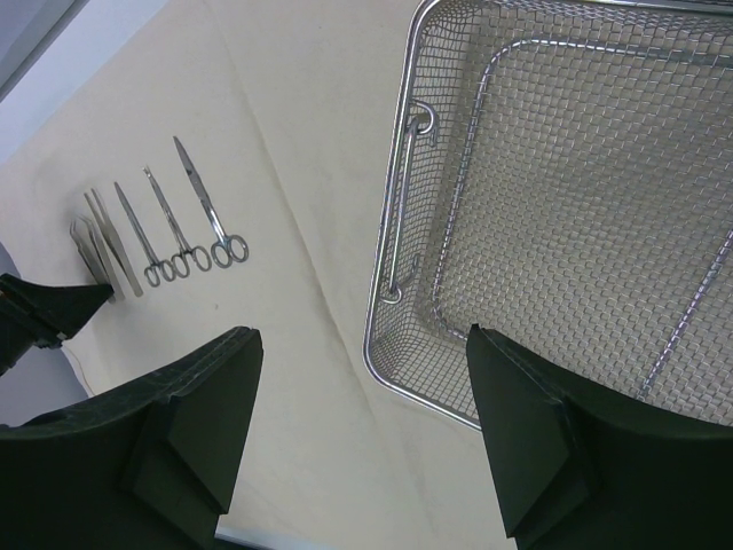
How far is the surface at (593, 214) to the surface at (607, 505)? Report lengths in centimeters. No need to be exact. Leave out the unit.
24

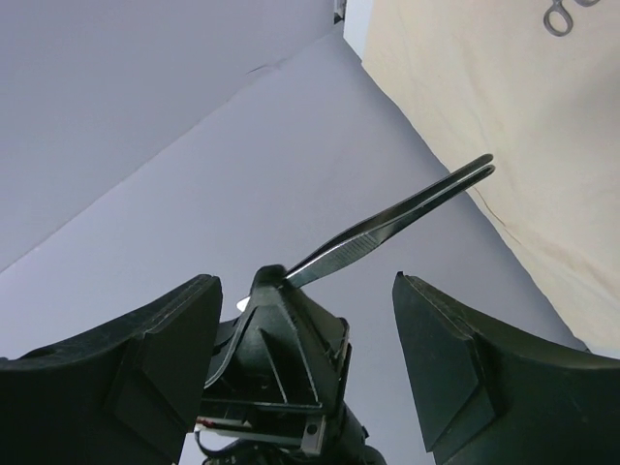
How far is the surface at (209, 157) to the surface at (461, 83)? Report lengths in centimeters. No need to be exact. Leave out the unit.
45

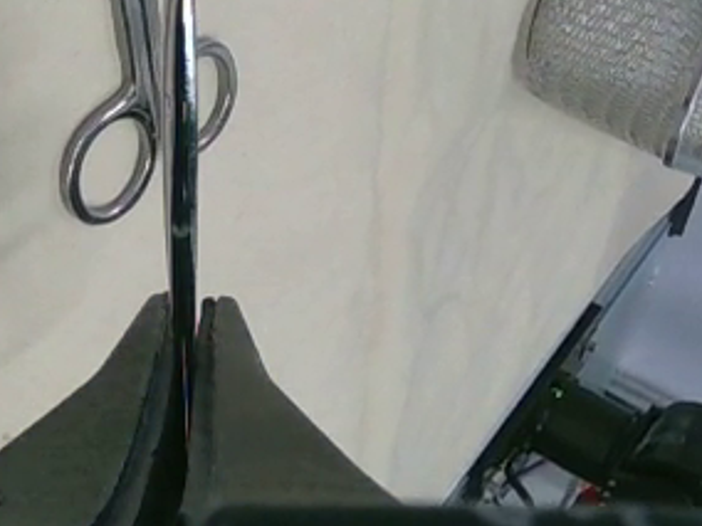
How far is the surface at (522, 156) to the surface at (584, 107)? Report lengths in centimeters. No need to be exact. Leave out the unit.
7

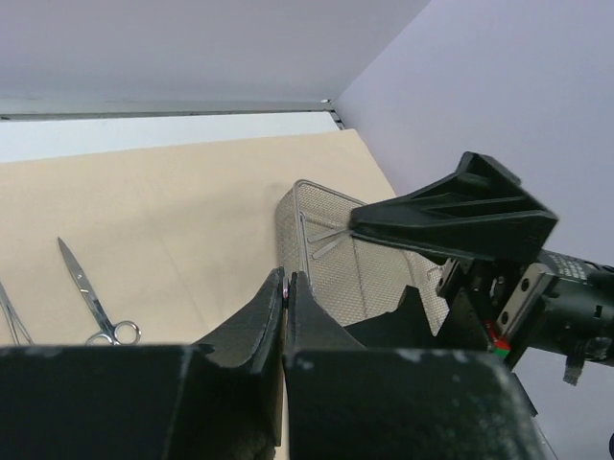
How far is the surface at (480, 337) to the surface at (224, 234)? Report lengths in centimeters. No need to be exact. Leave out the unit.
39

